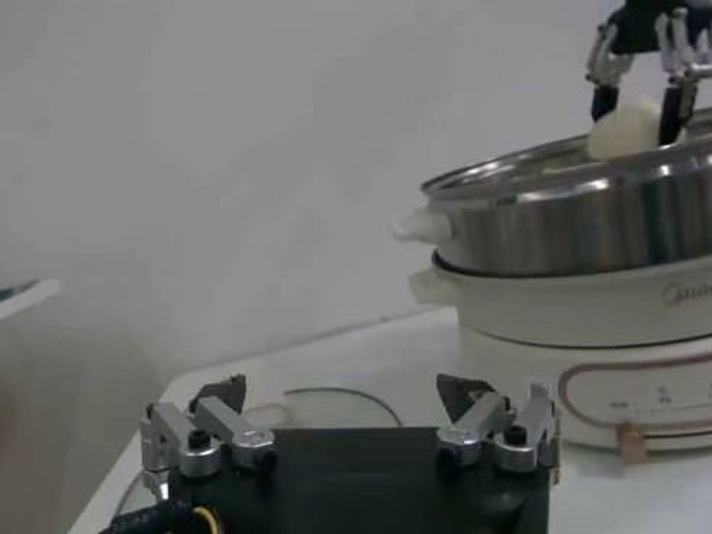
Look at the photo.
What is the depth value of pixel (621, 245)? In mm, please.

About 321 mm.

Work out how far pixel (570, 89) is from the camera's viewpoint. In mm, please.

About 723 mm.

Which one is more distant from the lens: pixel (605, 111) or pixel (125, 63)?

Pixel (125, 63).

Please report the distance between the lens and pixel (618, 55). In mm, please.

About 466 mm.

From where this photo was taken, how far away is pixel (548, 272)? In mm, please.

About 347 mm.

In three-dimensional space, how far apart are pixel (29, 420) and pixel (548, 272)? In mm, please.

About 864 mm.

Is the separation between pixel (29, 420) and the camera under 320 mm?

No.

